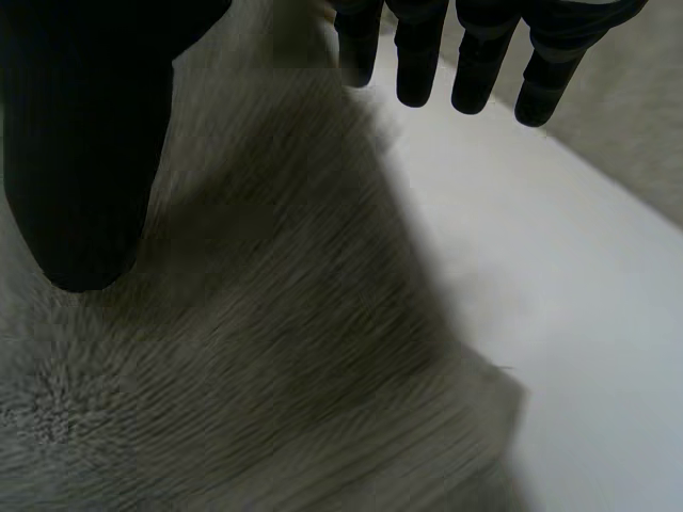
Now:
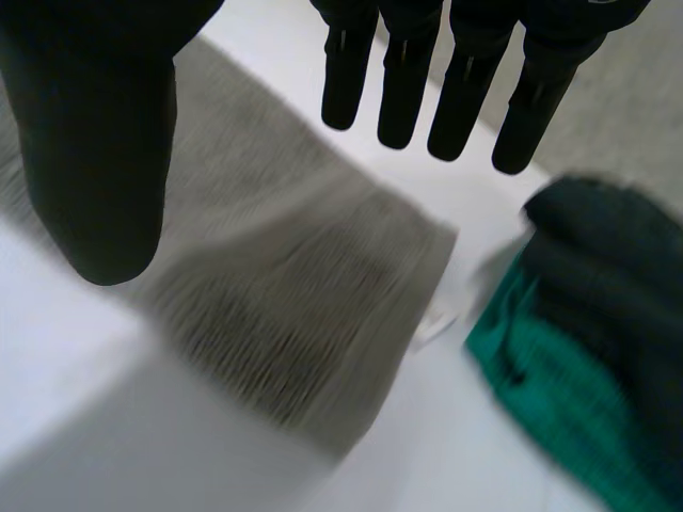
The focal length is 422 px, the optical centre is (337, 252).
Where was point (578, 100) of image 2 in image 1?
out of view
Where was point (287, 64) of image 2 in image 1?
[590, 266]
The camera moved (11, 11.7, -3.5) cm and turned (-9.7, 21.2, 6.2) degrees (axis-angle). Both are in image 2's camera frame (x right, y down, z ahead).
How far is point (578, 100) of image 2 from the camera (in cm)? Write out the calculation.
Same point in image 1: out of view, so can't triangulate
Estimated depth ≈ 51.6 cm
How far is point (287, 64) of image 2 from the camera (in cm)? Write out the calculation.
Same point in image 1: (590, 266)
Lens distortion: small
Corrected for the turn = (590, 266) rotated by (9.7, -21.2, -6.2) degrees = (408, 180)
Parallax in x = 408 − 287 = 121 px
Pixels from centre = 408 − 337 = 71 px
Depth = (focal length × move right − pixels from centre × move ahead) / parallax = (422 × 11 − 71 × (-3.5)) / 121 = (4642 − (-248.5)) / 121 = 4890.5 / 121 = 40.4 cm
